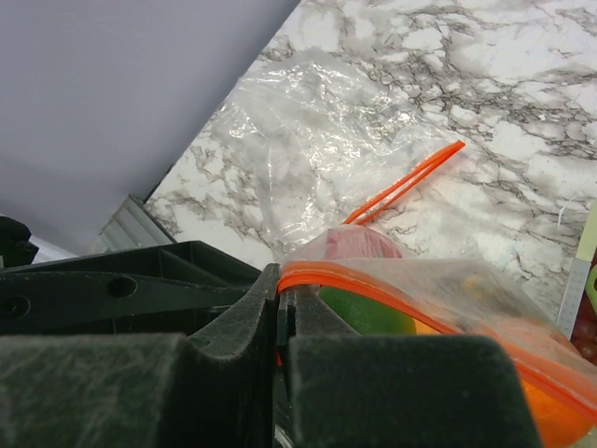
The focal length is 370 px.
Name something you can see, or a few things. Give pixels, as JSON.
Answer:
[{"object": "green fruit", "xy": [368, 313]}, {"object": "red fruit", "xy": [359, 245]}, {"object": "orange zipper strip", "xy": [382, 292]}]

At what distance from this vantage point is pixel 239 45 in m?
0.66

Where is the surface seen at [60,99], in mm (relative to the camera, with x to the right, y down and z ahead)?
(-340, -179, 513)

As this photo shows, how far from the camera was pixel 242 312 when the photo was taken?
0.09m

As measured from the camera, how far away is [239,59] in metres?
0.67

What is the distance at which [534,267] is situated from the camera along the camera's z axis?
364mm

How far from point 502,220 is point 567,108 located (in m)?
0.15

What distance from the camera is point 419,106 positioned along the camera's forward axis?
18.89 inches

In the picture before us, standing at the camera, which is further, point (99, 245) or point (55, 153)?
point (99, 245)

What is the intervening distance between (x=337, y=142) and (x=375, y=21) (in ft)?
0.70

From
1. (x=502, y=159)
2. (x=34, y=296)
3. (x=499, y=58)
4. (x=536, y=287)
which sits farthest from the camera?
(x=499, y=58)

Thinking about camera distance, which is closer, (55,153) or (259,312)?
(259,312)

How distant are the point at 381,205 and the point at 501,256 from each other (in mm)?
144

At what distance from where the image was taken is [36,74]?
1.576ft

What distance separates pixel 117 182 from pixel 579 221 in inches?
26.00

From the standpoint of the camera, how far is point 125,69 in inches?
21.68

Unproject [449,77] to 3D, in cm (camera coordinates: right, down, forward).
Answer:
(19.4, -19.3, 47.6)

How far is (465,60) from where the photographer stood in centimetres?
47.4
